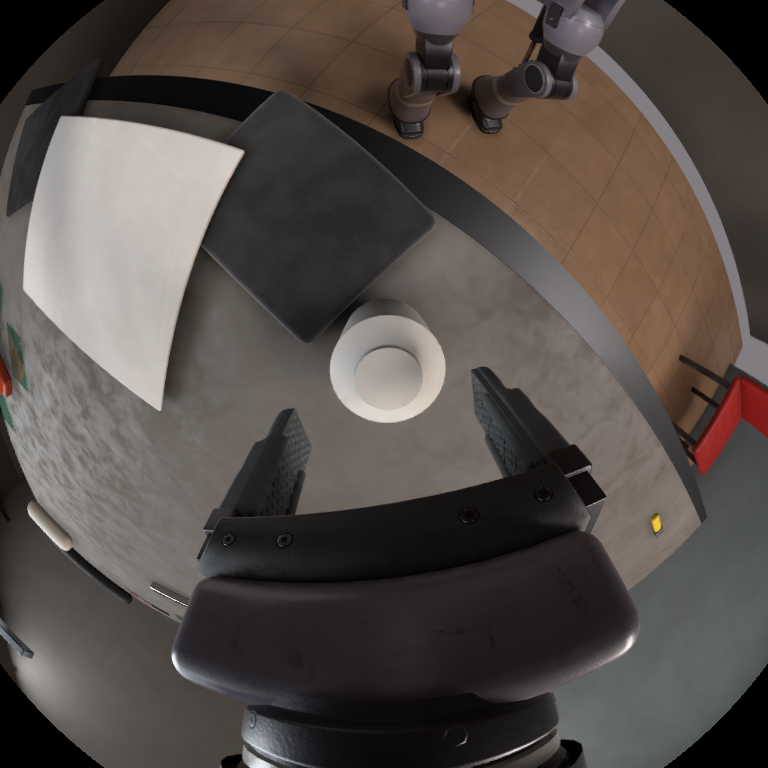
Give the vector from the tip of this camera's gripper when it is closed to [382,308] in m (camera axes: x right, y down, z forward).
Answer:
(-0.002, -0.067, 0.041)

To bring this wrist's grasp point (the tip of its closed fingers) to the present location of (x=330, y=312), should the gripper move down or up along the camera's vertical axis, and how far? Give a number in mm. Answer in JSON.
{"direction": "up", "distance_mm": 75}

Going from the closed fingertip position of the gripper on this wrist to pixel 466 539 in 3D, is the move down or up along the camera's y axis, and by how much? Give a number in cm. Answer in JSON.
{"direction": "down", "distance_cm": 1.7}

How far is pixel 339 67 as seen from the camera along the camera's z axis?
22.93 inches

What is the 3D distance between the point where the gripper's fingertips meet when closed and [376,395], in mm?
28

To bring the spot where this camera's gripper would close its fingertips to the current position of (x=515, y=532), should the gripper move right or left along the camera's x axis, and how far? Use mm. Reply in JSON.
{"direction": "right", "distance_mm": 25}

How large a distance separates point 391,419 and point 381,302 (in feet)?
0.301

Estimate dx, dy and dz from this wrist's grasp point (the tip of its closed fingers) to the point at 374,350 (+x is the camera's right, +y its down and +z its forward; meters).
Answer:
(-0.007, -0.034, 0.014)

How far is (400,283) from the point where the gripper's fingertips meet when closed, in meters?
0.135

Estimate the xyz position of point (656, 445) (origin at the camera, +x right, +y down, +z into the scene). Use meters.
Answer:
(0.489, 0.110, 0.340)

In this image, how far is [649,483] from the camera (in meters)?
0.384

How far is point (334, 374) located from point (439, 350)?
0.227ft

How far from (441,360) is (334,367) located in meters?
0.069

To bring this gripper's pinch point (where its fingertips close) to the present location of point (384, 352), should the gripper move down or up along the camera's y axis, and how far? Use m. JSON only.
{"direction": "up", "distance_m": 0.033}

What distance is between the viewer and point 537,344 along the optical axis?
26.4cm

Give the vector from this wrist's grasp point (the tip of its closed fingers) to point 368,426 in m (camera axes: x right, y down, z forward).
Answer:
(-0.018, 0.030, 0.148)

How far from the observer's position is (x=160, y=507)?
1.238 feet

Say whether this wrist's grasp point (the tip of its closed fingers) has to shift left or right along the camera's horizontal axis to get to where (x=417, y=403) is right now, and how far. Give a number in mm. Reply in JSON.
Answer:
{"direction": "right", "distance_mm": 21}

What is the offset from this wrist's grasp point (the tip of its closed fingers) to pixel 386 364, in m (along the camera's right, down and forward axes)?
(0.000, -0.026, 0.018)

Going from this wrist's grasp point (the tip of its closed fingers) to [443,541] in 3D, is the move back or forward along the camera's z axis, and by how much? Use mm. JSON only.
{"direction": "back", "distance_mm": 102}
